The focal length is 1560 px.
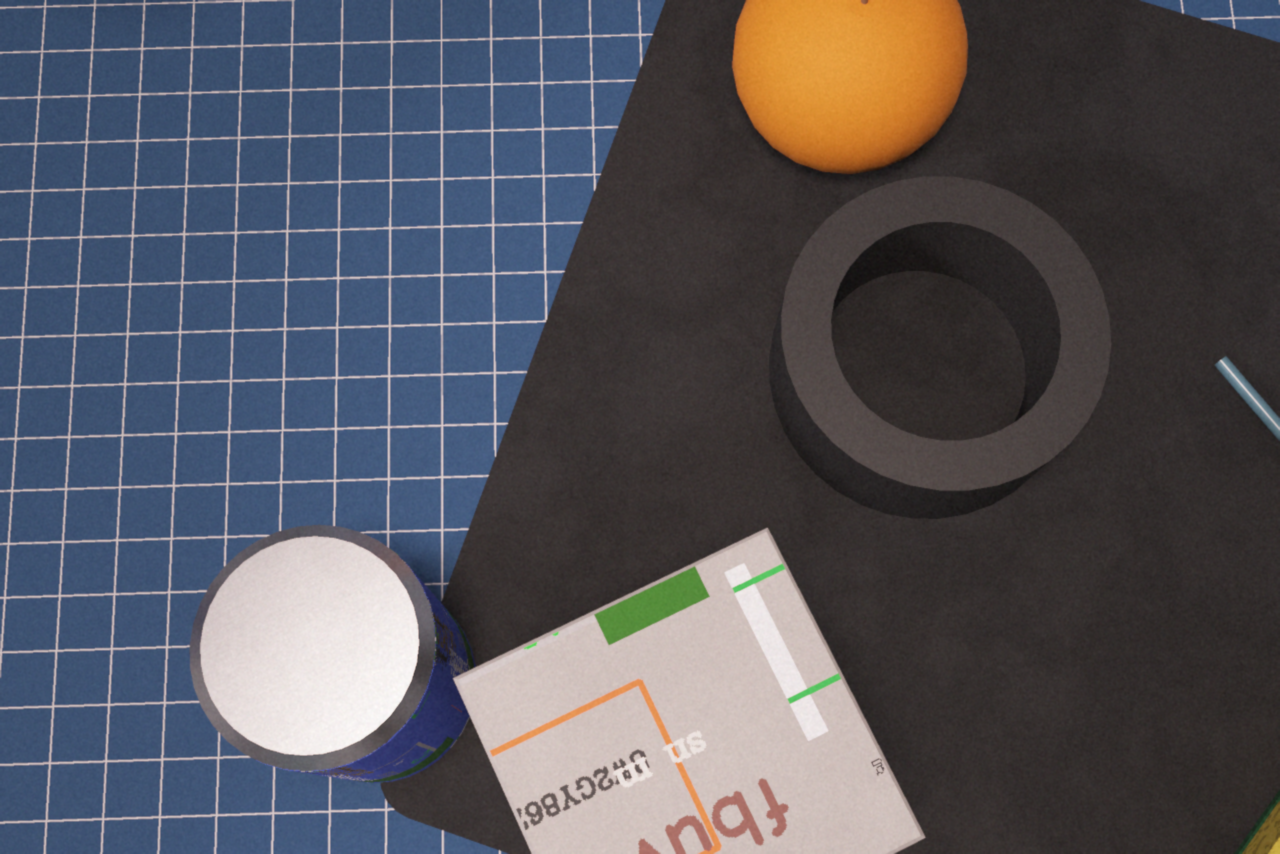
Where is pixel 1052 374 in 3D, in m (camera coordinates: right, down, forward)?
(0.136, -0.017, 0.514)

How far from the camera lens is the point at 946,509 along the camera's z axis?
532 millimetres

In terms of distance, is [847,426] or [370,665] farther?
[847,426]

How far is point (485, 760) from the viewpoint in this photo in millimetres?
527

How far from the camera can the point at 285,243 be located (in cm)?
57.4

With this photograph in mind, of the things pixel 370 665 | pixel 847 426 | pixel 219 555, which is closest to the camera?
pixel 370 665

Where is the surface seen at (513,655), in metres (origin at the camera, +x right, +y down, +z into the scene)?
(-0.027, 0.048, 0.328)

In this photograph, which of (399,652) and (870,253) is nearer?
(399,652)

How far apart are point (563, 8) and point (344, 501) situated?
207 mm

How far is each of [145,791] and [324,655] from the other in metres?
0.151

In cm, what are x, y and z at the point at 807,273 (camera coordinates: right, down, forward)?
(5.6, -5.1, 52.0)

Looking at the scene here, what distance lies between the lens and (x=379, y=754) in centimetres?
42.4

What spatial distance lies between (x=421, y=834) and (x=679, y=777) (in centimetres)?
22.5

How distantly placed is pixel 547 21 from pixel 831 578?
237 millimetres

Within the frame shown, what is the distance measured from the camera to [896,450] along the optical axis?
50.5cm

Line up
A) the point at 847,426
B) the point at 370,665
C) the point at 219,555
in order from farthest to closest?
the point at 219,555, the point at 847,426, the point at 370,665

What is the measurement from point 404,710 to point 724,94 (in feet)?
0.927

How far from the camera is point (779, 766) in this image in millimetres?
322

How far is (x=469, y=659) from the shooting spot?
1.673 feet

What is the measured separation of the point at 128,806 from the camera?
1.718 ft

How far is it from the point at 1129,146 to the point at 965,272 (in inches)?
3.35

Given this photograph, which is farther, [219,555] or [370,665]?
[219,555]

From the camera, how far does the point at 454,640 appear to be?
0.471 meters
